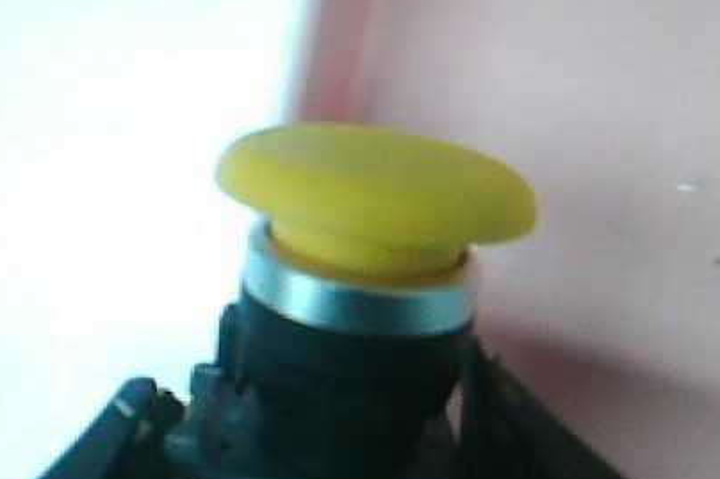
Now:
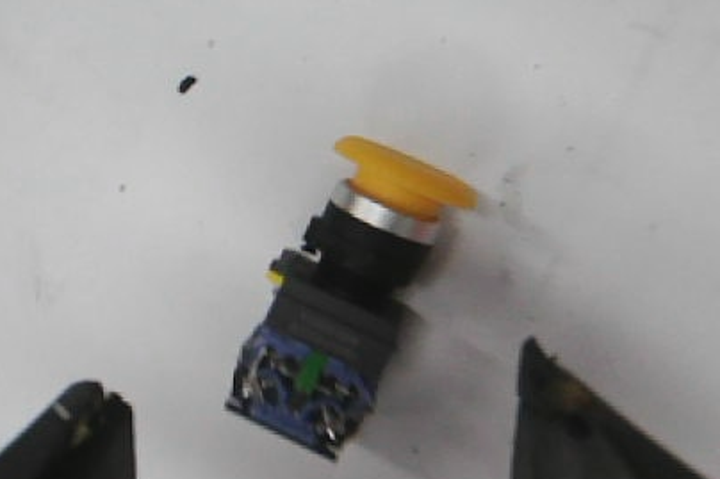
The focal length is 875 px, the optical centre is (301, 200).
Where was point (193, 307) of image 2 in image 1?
out of view
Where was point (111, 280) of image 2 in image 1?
out of view
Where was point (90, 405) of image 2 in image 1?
on the gripper
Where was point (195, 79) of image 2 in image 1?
out of view
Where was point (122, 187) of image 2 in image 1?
out of view
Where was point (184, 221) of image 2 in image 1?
out of view
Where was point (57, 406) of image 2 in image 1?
on the gripper
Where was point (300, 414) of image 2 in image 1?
out of view
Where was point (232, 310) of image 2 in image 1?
out of view
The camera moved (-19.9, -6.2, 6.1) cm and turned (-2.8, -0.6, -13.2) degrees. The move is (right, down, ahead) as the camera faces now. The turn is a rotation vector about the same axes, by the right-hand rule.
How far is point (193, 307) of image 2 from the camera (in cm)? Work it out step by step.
Same point in image 1: out of view, so can't triangulate
Depth ≈ 25.3 cm
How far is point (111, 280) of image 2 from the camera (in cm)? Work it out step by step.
Same point in image 1: out of view, so can't triangulate
Depth ≈ 25.4 cm
